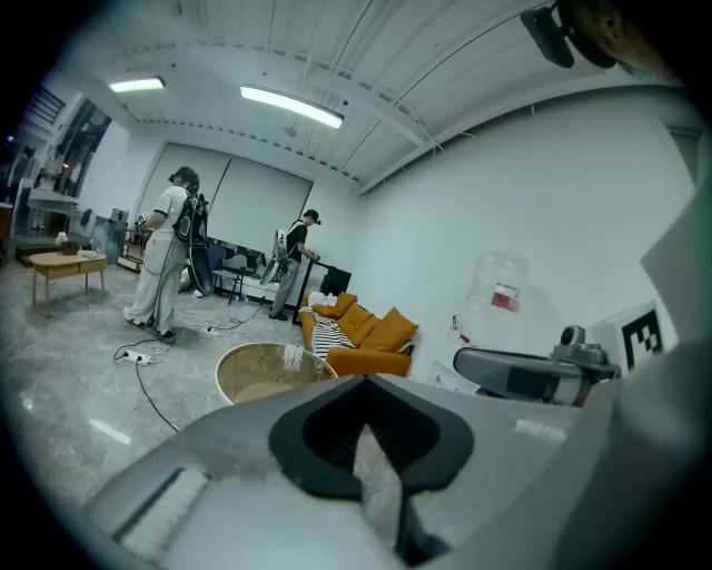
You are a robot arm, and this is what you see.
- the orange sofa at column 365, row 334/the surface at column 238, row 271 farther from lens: the surface at column 238, row 271
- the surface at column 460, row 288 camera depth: 3.3 ft
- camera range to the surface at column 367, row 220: 8.8 ft
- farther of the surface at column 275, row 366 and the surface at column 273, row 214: the surface at column 273, row 214
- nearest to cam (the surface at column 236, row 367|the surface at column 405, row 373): the surface at column 236, row 367
